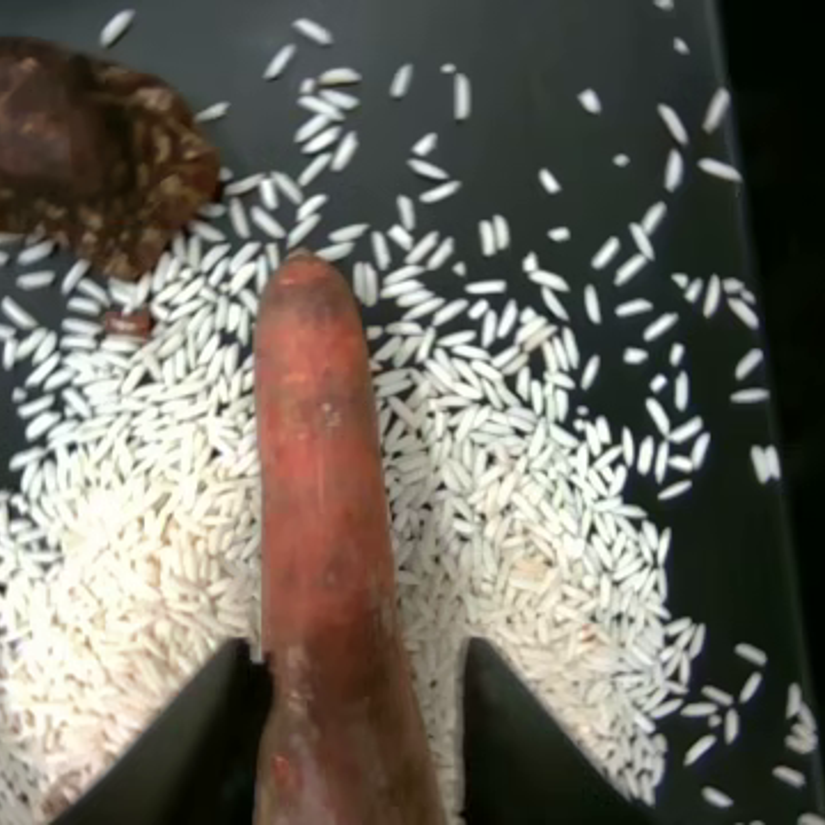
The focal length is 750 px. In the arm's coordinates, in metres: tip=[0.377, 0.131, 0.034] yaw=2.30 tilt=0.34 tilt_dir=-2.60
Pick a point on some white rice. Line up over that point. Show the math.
White rice: pixel (124, 539)
Spot straight below the gripper: (353, 667)
Error right in the picture ≈ -0.039 m
Error up in the picture ≈ 0.006 m
Picture right, in the arm's axes = (cos(yaw), sin(yaw)) = (cos(2.30), sin(2.30)) = (-0.666, 0.746)
Picture up, in the arm's axes = (-sin(yaw), cos(yaw)) = (-0.746, -0.666)
Move = error right × picture right + error up × picture up = -0.039 × (-0.666, 0.746) + 0.006 × (-0.746, -0.666) = (0.021, -0.033) m
Goal = tip + move = (0.377, 0.131) + (0.021, -0.033) = (0.398, 0.098) m
Distance to move = √(0.021² + (-0.033)²) = 0.039 m
Lined up before moving (within 0.02 m)? 0.039 ≥ 0.02, so no
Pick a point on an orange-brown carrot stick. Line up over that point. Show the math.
Orange-brown carrot stick: pixel (324, 480)
Spot straight below the gripper: (353, 667)
Error right in the picture ≈ -0.003 m
Error up in the picture ≈ 0.022 m
Picture right, in the arm's axes = (cos(yaw), sin(yaw)) = (cos(2.30), sin(2.30)) = (-0.666, 0.746)
Picture up, in the arm's axes = (-sin(yaw), cos(yaw)) = (-0.746, -0.666)
Move = error right × picture right + error up × picture up = -0.003 × (-0.666, 0.746) + 0.022 × (-0.746, -0.666) = (-0.014, -0.017) m
Goal = tip + move = (0.377, 0.131) + (-0.014, -0.017) = (0.363, 0.114) m
Distance to move = √((-0.014)² + (-0.017)²) = 0.022 m
Lined up before moving (within 0.02 m)? 0.022 ≥ 0.02, so no
